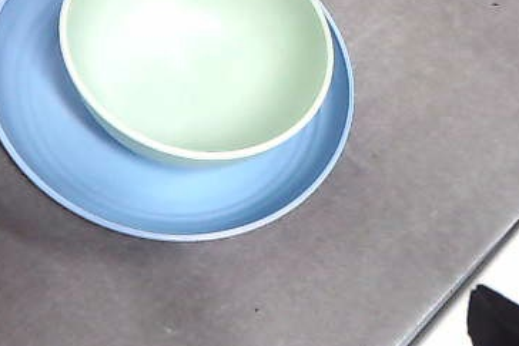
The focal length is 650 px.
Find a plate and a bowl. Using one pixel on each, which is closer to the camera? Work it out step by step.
Plate: pixel (133, 194), depth ≈ 33.7 cm
Bowl: pixel (197, 40), depth ≈ 38.5 cm
Compare the depths: 33.7 < 38.5
Answer: plate
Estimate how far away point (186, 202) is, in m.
0.339
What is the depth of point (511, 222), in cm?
37.7
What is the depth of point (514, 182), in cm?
38.9
